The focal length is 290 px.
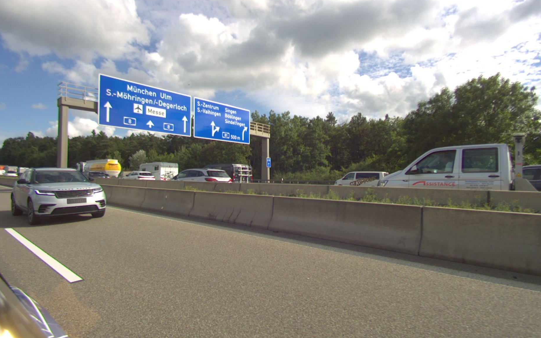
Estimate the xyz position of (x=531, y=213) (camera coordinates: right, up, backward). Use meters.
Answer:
(3.82, -0.64, -4.30)

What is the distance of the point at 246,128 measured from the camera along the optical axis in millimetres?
37528

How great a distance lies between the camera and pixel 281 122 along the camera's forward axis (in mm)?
48060

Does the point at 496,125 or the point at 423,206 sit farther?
the point at 496,125

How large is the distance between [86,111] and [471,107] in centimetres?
3537

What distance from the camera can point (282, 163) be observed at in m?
54.6

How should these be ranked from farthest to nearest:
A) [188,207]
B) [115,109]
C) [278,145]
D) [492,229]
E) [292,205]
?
[278,145] > [115,109] > [188,207] > [292,205] > [492,229]

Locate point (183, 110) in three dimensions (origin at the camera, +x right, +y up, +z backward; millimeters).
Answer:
(-9170, 5989, -30656)

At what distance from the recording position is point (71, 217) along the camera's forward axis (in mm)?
9996

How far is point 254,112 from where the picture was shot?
50.6m

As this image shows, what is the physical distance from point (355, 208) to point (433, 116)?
34529mm

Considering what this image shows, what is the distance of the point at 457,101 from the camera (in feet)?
101

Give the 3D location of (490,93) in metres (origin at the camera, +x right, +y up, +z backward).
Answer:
(20.79, 6.92, -27.61)

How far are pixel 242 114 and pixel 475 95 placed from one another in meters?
25.5

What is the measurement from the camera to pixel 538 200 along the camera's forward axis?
16.9 ft

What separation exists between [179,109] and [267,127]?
47.7 feet

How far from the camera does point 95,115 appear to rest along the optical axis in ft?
79.9

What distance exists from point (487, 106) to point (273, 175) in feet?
88.5

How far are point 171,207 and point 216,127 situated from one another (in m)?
24.4

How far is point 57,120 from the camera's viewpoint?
76.3ft

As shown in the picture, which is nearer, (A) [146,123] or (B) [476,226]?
(B) [476,226]

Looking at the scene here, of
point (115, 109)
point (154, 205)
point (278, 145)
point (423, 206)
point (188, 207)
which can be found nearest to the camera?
point (423, 206)

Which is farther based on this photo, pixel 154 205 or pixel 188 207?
pixel 154 205
